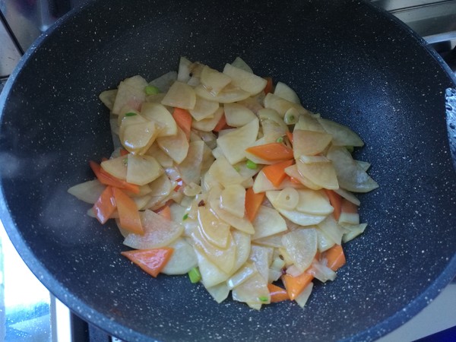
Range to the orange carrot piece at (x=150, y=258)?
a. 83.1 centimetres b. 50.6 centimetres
b
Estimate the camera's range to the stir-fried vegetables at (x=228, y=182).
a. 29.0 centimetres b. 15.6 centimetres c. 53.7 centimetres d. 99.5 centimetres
c
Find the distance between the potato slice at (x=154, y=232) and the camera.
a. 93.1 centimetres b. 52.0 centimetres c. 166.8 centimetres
b
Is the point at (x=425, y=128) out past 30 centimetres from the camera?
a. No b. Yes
b
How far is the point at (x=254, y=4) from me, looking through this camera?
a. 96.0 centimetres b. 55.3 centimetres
b
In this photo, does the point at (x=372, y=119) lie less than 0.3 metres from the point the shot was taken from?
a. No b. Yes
a
